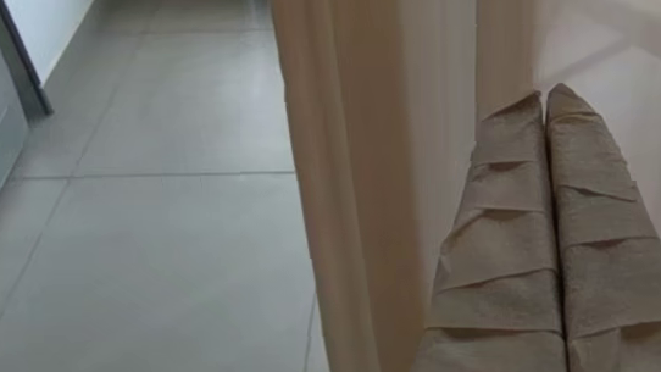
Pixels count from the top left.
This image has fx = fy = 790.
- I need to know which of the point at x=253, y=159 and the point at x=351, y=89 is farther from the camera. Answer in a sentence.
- It would be the point at x=253, y=159.
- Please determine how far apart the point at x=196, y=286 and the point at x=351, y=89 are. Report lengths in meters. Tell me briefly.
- Around 1.15 meters.
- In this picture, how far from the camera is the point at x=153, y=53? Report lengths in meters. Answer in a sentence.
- The depth is 2.15 meters.
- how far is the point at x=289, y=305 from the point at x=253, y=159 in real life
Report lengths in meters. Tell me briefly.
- Approximately 0.42 meters.
